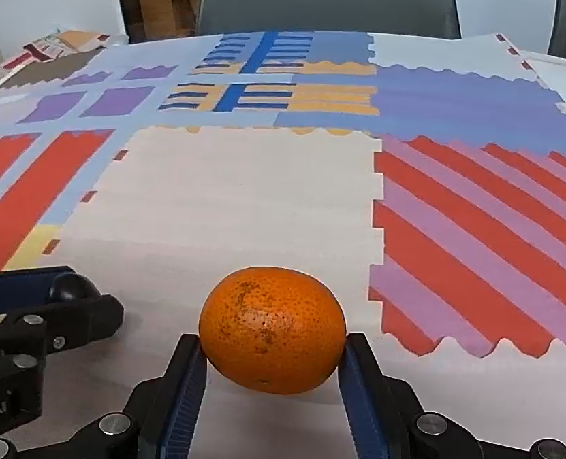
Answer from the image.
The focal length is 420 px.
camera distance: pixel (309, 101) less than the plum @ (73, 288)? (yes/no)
No
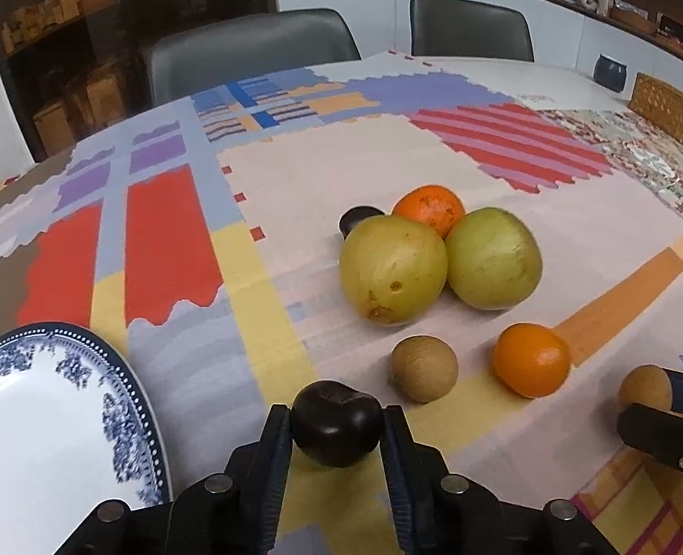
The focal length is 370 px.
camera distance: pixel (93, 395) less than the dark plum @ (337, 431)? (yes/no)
No
